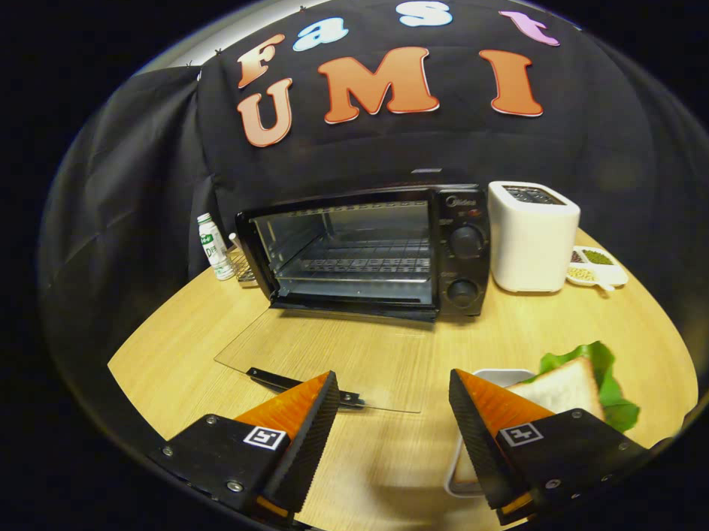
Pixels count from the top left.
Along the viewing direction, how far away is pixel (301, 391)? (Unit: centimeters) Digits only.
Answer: 11.7
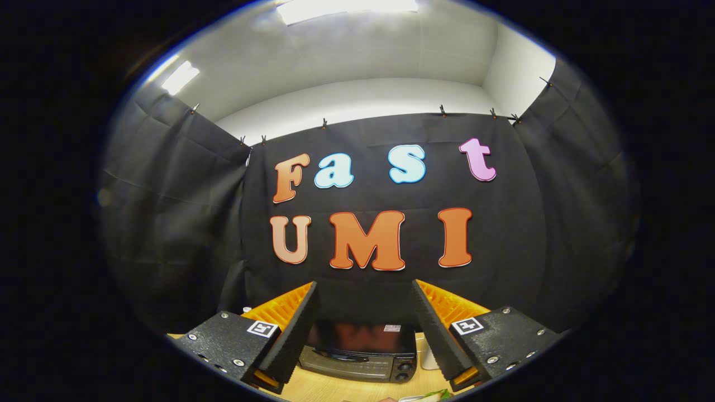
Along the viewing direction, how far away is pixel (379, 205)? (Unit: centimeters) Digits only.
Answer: 81.2
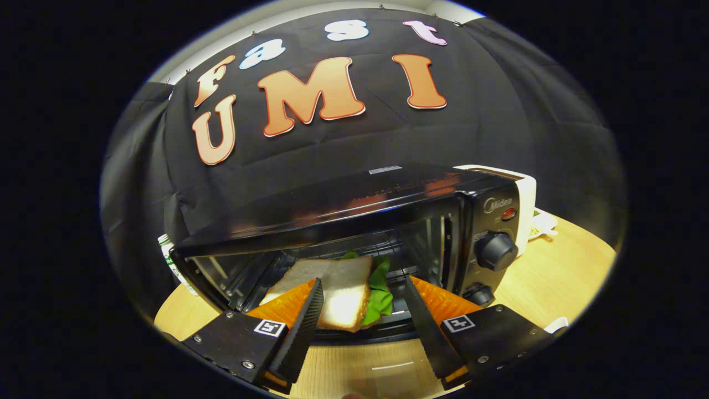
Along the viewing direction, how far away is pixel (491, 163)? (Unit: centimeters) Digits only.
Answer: 54.0
